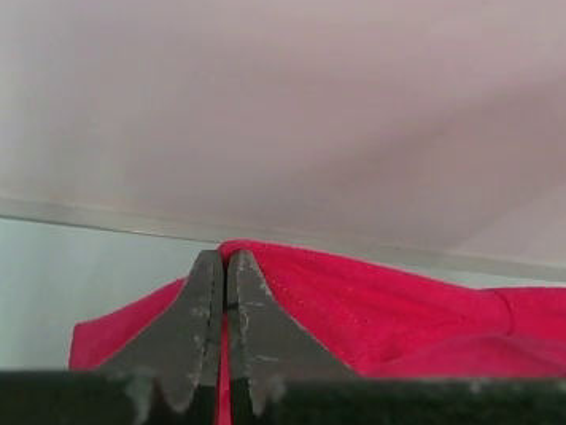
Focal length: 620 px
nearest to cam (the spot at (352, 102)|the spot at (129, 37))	spot at (129, 37)
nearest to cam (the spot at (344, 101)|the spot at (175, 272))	spot at (344, 101)
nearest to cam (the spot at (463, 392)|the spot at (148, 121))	spot at (463, 392)
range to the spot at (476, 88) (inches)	21.1
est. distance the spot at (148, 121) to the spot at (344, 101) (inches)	6.9
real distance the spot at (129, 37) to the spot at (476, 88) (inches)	11.4
